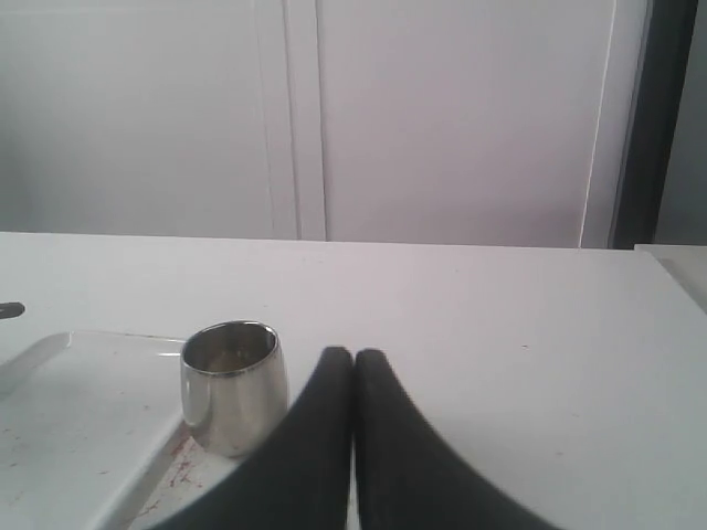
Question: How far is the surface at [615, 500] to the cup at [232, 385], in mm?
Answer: 260 mm

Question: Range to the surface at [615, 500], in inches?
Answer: 14 in

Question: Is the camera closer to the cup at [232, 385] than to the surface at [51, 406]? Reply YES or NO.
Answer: YES

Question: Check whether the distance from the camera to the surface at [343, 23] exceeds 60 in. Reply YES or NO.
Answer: NO

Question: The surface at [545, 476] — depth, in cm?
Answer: 38 cm

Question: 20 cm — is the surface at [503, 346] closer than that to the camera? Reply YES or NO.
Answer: NO

